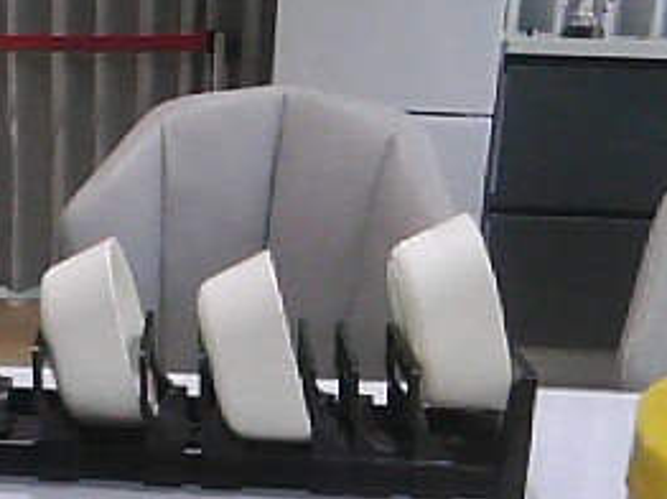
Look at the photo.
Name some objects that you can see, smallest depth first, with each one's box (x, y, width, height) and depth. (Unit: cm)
white cup: [196, 252, 115, 191], 68.4 cm
white cup: [387, 214, 125, 196], 69.2 cm
white cup: [41, 237, 102, 188], 70.1 cm
gray chair: [59, 87, 394, 287], 156.6 cm

